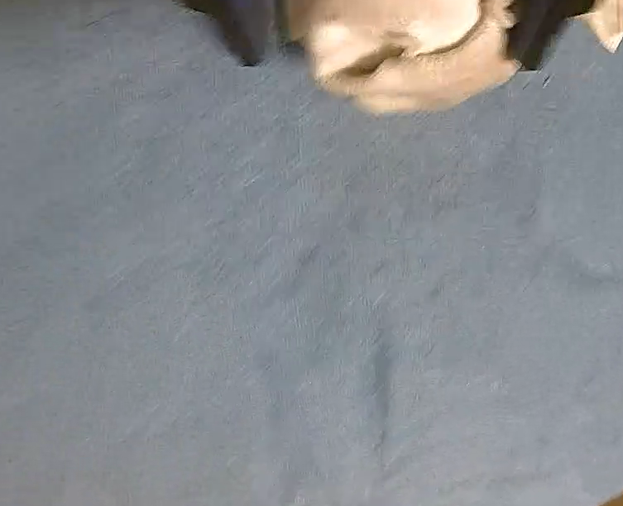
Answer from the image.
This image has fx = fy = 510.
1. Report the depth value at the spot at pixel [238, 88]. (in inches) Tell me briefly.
The spot at pixel [238, 88] sits about 5.5 in away.
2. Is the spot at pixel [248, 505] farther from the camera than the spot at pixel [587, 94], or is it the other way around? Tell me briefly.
The spot at pixel [248, 505], it's more distant.
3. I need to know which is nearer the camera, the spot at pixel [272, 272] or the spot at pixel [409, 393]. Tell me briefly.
The spot at pixel [272, 272] is closest.
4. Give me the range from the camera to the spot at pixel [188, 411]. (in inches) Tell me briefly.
7.2 in, roughly.
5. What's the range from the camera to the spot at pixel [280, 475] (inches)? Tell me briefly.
Roughly 8.3 in.
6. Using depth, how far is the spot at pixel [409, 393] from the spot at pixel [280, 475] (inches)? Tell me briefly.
About 2.7 in, straight-line.
